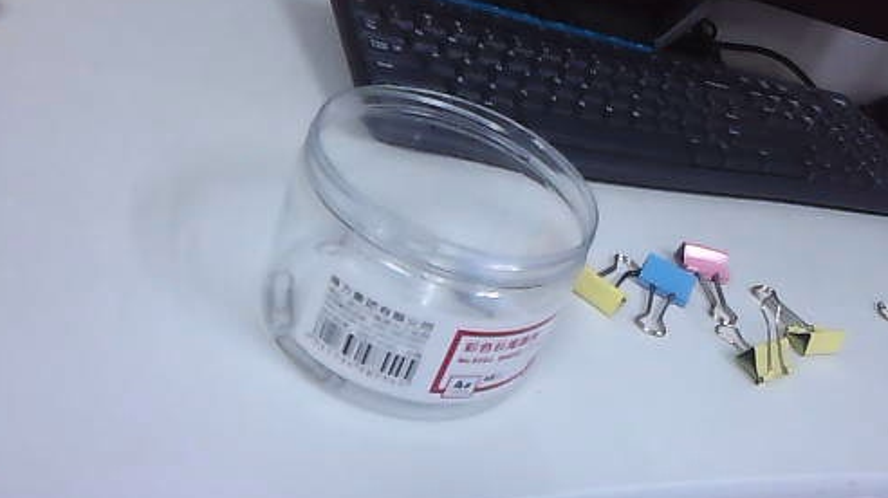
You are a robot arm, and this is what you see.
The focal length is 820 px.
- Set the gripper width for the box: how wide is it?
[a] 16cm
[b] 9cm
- b
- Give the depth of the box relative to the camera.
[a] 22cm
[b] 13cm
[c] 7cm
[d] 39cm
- a
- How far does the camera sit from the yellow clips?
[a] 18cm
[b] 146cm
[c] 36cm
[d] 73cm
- c
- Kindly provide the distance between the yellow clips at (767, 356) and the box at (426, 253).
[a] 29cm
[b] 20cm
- b
